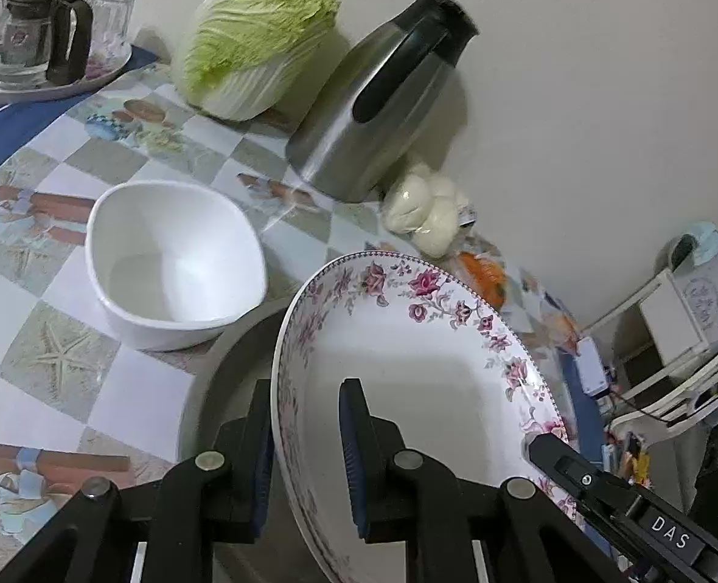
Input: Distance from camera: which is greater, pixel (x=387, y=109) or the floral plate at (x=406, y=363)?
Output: pixel (x=387, y=109)
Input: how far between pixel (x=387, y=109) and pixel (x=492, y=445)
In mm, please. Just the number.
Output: 338
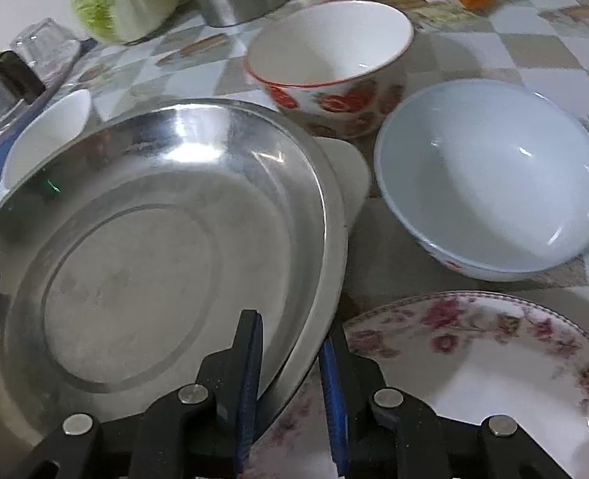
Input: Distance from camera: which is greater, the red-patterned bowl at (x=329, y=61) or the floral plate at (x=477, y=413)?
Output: red-patterned bowl
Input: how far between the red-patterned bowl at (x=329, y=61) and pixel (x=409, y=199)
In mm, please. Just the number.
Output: 165
